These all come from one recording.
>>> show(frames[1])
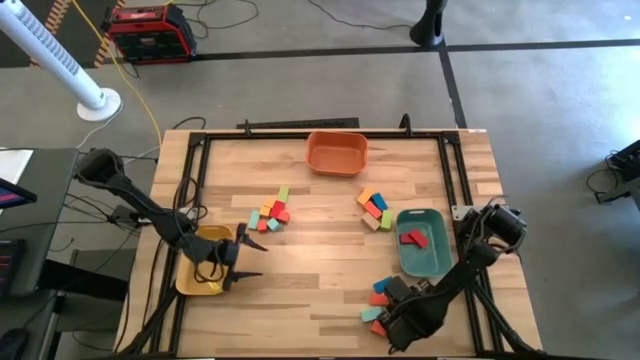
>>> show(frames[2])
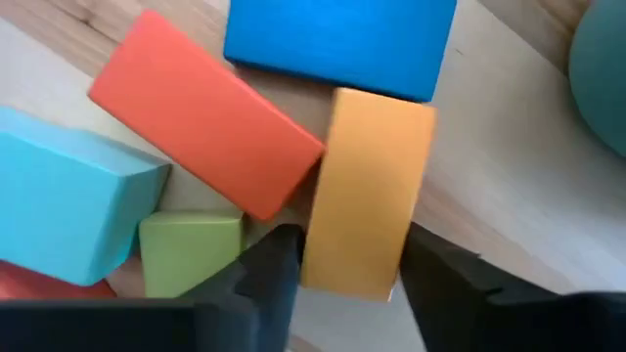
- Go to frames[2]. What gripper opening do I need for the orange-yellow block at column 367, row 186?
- Approx. 2.7 centimetres.
